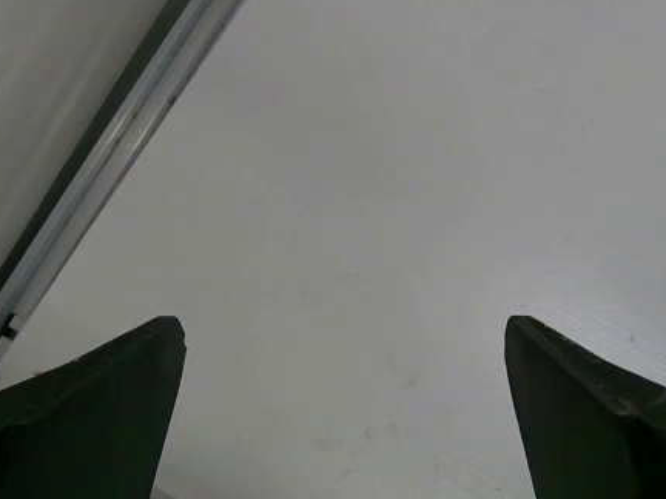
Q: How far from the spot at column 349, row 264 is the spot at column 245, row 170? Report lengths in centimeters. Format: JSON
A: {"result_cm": 11.5}
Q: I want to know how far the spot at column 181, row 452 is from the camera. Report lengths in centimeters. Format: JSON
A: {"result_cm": 45.2}
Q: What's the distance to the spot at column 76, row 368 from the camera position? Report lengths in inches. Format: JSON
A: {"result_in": 4.2}
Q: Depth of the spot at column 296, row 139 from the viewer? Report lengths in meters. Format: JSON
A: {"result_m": 0.502}
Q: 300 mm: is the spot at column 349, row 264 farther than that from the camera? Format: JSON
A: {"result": true}
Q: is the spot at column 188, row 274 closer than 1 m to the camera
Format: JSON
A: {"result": true}
